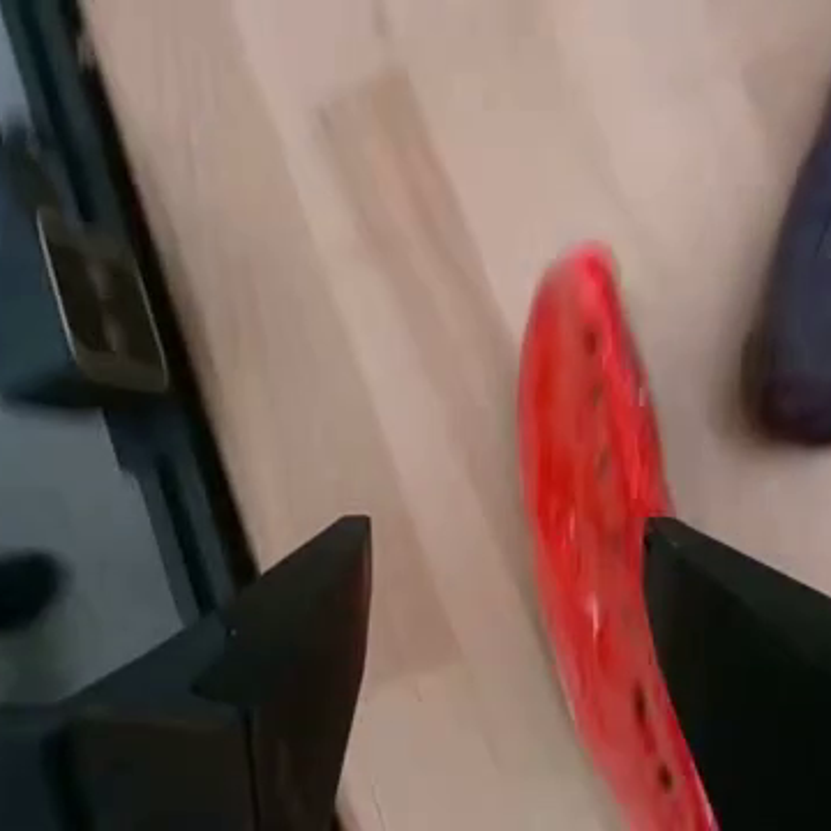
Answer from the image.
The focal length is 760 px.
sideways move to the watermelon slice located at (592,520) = right 24 millimetres
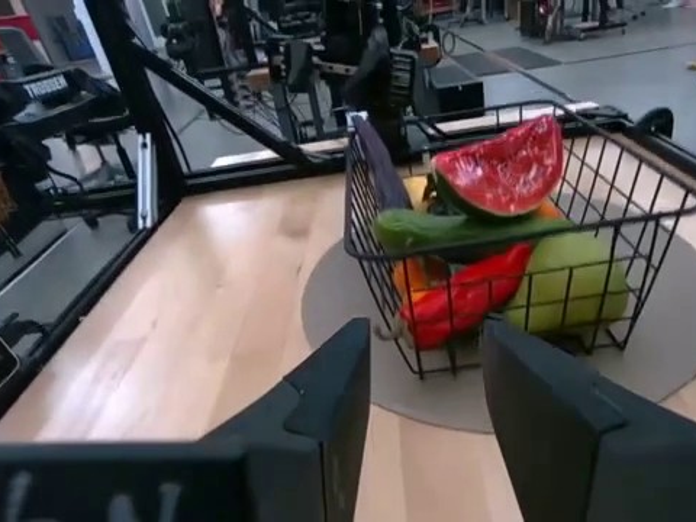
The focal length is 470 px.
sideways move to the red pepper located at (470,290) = right 50 millimetres
